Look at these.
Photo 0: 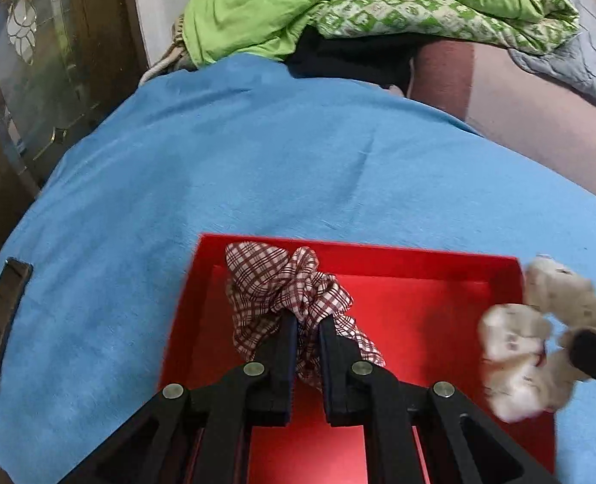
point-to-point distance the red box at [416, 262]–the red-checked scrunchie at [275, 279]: 10.3cm
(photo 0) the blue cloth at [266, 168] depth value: 25.1cm
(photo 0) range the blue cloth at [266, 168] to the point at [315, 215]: 7.7cm
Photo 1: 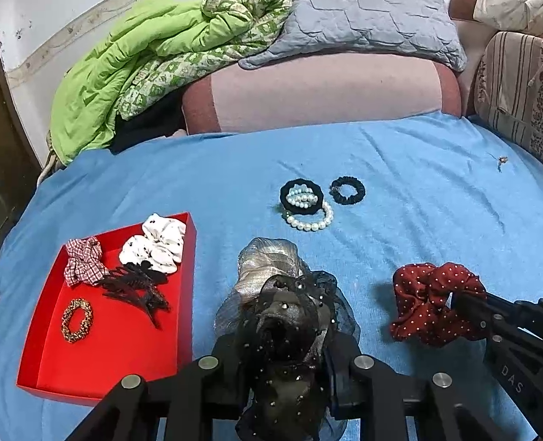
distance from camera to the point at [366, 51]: 56.4cm
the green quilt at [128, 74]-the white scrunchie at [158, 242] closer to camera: the white scrunchie
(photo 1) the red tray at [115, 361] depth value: 20.6cm
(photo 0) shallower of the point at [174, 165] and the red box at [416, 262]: the red box at [416, 262]
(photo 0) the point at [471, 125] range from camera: 36.7cm
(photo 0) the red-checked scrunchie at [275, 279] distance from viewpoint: 11.6cm
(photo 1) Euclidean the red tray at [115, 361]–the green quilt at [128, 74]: 73.7cm
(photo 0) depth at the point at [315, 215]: 21.4cm
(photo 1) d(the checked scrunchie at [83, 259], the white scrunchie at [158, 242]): 12.4cm
